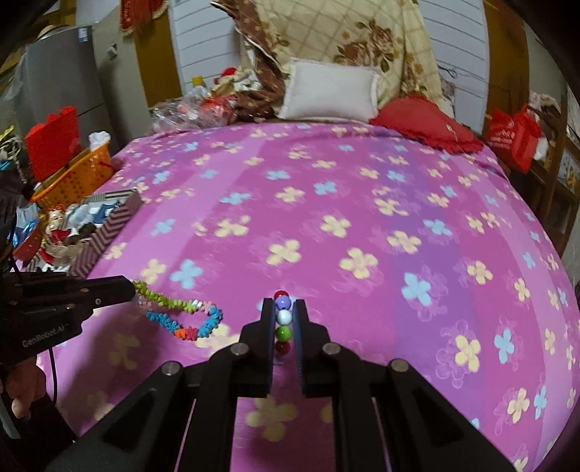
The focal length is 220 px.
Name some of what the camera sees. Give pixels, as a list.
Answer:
- flower bracelet (189,320)
- orange basket (73,178)

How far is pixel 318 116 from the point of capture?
77.3 cm

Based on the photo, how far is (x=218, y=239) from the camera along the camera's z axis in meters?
0.275

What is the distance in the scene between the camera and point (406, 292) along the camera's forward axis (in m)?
0.195

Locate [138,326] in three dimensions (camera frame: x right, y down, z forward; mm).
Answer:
(-152, 83, 193)

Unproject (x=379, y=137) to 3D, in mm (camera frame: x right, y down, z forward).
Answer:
(276, -305, 514)

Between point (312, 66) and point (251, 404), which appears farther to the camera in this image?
point (312, 66)

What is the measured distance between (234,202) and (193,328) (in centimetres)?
20.5

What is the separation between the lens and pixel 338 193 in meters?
0.325

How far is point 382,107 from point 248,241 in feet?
2.695

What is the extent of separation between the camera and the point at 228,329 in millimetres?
188

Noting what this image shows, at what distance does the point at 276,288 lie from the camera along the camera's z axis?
0.711ft

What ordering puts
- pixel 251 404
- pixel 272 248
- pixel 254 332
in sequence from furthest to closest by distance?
1. pixel 272 248
2. pixel 251 404
3. pixel 254 332

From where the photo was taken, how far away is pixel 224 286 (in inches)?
8.79

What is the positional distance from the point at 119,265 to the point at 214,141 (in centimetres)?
46.9

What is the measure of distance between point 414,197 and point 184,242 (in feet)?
1.171

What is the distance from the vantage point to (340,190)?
0.331m

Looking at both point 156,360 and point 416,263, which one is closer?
point 156,360
